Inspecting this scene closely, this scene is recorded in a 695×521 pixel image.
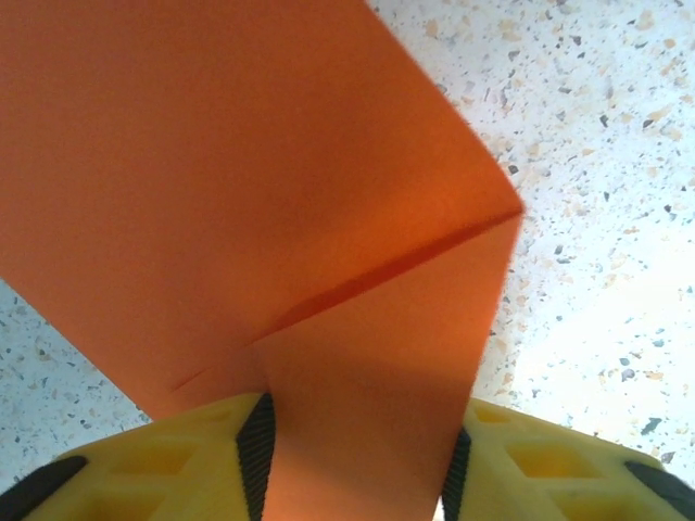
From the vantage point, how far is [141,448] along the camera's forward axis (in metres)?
0.07

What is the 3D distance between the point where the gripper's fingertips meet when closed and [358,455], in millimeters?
10

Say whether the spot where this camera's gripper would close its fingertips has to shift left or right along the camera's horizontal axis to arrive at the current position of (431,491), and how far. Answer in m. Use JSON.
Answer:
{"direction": "right", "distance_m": 0.017}

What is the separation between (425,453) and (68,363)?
0.360 feet

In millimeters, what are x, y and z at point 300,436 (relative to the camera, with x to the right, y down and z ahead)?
(-11, 41, 98)

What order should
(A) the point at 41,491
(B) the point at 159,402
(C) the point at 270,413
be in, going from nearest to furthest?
1. (A) the point at 41,491
2. (C) the point at 270,413
3. (B) the point at 159,402

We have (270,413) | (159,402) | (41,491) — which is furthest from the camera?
(159,402)

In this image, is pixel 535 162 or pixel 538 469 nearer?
pixel 538 469

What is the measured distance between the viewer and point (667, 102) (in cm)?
9.3

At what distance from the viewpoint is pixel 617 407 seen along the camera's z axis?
10.5cm

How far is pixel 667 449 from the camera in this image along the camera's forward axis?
10.4 cm

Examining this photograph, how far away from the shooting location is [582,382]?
0.10 meters

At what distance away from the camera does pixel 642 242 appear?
0.10 meters

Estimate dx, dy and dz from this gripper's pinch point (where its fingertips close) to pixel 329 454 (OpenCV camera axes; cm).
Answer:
(-0.5, 1.1, 0.4)

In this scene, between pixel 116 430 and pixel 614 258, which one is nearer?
pixel 614 258

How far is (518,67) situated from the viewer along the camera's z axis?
0.10 meters

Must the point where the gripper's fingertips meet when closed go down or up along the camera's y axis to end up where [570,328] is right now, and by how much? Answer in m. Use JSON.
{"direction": "up", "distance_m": 0.017}

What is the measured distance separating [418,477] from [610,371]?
55 millimetres

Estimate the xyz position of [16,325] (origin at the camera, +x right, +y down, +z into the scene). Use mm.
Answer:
(-102, 20, 129)

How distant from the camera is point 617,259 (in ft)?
0.33

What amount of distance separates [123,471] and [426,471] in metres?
0.06

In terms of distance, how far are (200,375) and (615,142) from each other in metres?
0.11

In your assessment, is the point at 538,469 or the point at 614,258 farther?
the point at 614,258

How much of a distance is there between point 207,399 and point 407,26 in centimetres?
10.4

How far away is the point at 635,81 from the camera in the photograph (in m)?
0.09

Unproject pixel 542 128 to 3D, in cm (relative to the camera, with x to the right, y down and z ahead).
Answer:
(4.5, -3.0, 9.7)
